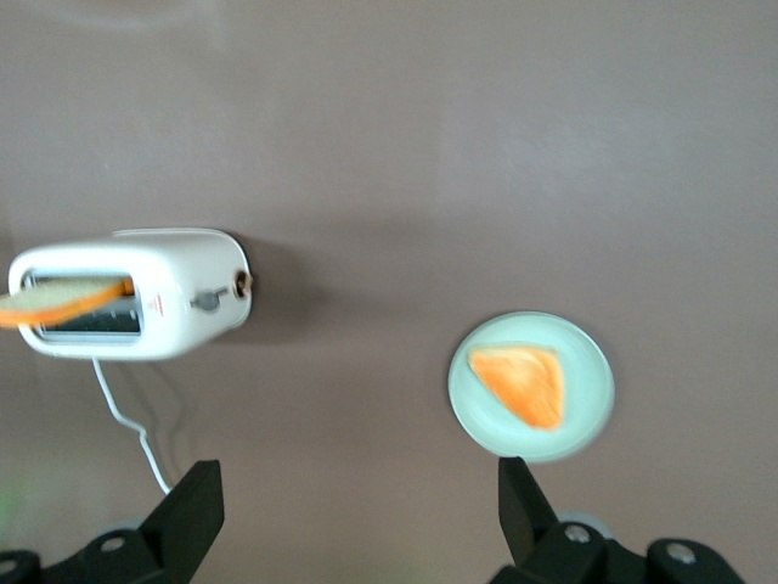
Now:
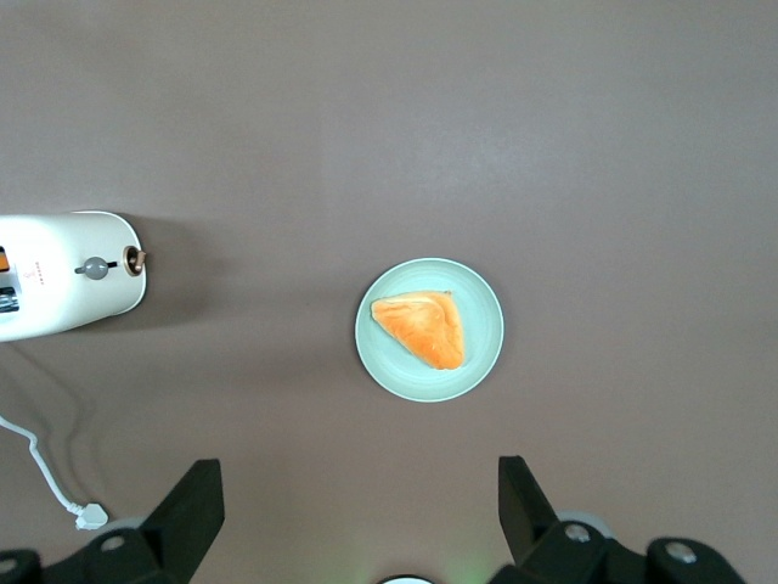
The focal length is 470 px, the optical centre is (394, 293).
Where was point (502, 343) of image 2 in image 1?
[607, 412]
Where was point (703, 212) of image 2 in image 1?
out of view
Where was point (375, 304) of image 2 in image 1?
[474, 355]
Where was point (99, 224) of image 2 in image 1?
[213, 252]
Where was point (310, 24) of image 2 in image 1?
[439, 52]
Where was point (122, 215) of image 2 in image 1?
[234, 236]
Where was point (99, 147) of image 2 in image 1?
[218, 167]
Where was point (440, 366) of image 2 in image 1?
[534, 425]
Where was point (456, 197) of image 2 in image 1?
[577, 250]
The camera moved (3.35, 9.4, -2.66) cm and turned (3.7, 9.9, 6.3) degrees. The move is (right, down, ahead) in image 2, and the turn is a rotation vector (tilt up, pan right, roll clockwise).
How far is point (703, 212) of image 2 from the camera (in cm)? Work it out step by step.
In image 1: out of view, so can't triangulate
Depth ≈ 63.5 cm
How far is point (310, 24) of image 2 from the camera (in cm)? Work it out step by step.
In image 1: (439, 52)
Lens distortion: small
Corrected for the turn = (439, 52) rotated by (-3.7, -9.9, -6.3) degrees = (333, 90)
Parallax in y = 90 - 24 = 66 px
Pixels from centre = 90 - 293 = -203 px
Depth = (focal length × move down - pixels from centre × move ahead) / parallax = (470 × 9.4 - (-203) × (-2.66)) / 66 = (4418 - 539.98) / 66 = 3878.02 / 66 = 58.8 cm
